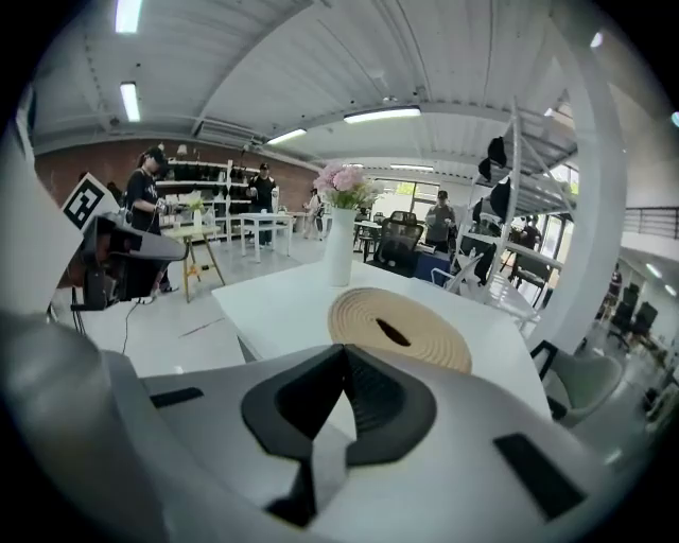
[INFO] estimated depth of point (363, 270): 0.67 m
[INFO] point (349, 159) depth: 4.41 m
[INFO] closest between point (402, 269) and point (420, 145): point (402, 269)
